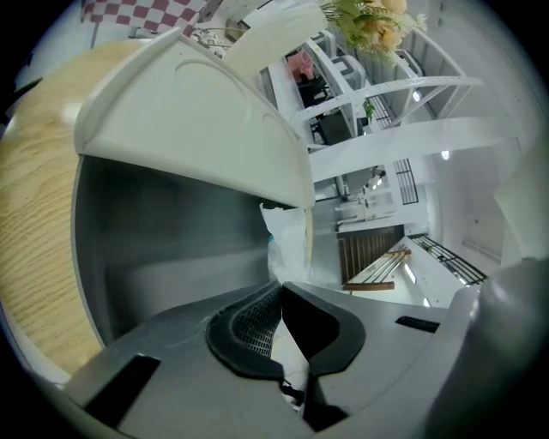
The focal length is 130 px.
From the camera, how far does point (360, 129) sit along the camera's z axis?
1005 millimetres

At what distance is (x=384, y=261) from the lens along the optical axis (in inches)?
133.60

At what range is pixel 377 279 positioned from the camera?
2.733m

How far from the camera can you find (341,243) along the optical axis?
290.2 cm

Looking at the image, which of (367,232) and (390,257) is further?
(390,257)

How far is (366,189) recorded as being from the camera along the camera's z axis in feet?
16.568

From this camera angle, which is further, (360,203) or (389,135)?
(360,203)

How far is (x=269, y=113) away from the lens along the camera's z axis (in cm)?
14.8

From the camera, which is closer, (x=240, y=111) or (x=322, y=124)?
(x=240, y=111)

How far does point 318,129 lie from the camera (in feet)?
4.054

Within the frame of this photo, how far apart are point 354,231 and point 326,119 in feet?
7.711

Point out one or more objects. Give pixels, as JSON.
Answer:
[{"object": "lid", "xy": [198, 129]}, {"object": "white packet", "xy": [287, 236]}, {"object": "grey box wall", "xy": [164, 232]}]

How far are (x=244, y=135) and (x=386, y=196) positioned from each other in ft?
21.828

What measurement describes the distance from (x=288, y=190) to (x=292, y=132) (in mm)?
118

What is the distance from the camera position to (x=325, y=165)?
1.065 m

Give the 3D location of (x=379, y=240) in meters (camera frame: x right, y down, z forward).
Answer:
(3.331, 0.690, 3.623)

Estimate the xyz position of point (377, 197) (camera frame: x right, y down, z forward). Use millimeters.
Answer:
(4355, -959, 4843)

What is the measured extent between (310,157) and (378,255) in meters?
4.305
